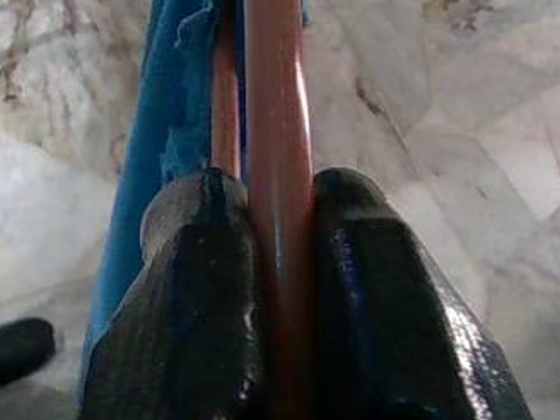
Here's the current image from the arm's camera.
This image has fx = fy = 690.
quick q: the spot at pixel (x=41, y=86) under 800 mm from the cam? Nope.
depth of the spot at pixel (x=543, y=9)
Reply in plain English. Approximately 1182 mm.
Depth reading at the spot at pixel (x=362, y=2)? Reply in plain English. Approximately 1142 mm.
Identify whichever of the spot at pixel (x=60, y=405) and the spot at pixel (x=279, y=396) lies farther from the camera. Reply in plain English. That's the spot at pixel (x=60, y=405).
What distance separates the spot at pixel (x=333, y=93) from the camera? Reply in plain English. Estimated at 1032 mm.
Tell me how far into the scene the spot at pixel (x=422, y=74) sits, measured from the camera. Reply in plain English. Its depth is about 1073 mm.
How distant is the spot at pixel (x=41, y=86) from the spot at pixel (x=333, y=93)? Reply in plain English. 430 mm
